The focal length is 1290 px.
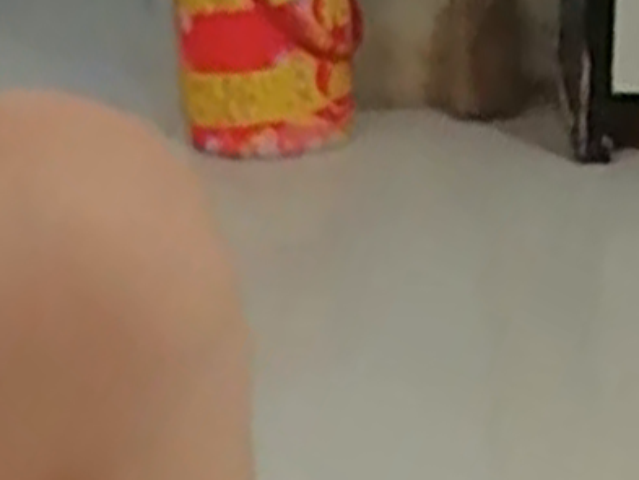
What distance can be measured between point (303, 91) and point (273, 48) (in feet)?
0.652

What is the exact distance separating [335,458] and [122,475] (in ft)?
4.441

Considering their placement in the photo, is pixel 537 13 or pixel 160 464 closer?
pixel 160 464

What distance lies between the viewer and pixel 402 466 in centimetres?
166.1

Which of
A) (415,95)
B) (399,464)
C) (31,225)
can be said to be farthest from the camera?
(415,95)

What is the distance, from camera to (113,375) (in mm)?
384

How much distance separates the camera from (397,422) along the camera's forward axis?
1.675 metres

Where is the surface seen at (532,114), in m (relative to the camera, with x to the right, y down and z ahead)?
(0.314, -0.185, 1.891)

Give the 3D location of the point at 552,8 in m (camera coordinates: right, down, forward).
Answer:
(0.334, -0.332, 1.838)

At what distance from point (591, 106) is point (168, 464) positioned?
1372 millimetres

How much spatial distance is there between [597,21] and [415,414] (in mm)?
553

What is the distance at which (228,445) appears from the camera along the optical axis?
40.7 centimetres

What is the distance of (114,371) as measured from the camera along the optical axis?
1.259 ft

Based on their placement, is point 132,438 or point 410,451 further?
point 410,451

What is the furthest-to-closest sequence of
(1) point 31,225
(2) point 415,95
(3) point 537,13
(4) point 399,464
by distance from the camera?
(2) point 415,95 > (3) point 537,13 > (4) point 399,464 > (1) point 31,225

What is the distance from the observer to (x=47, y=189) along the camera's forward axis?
0.392 metres

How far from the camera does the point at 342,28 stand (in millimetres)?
1797

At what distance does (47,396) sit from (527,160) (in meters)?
1.522

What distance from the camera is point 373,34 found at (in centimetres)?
220.1

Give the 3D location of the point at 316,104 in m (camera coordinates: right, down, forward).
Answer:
(-0.005, -0.192, 1.838)

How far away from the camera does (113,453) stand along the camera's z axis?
39.5 cm

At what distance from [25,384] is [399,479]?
51.48 inches
